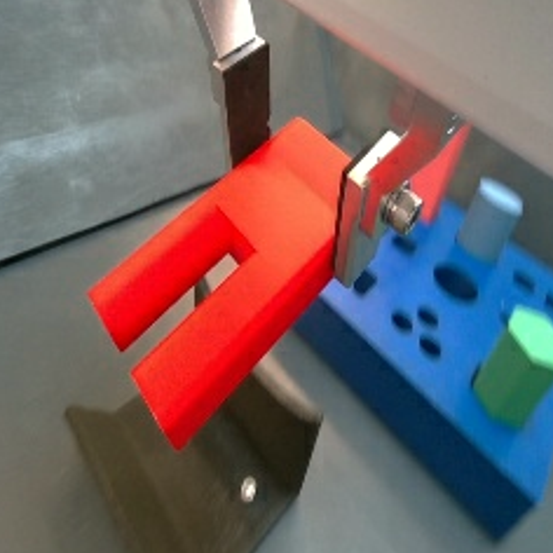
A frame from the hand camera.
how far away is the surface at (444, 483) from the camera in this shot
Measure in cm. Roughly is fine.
I'd say 28 cm.
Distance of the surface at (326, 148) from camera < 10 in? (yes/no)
yes
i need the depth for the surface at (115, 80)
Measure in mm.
Close to 411 mm.
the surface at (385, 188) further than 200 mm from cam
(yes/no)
no
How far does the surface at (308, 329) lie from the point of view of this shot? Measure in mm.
About 333 mm from the camera.
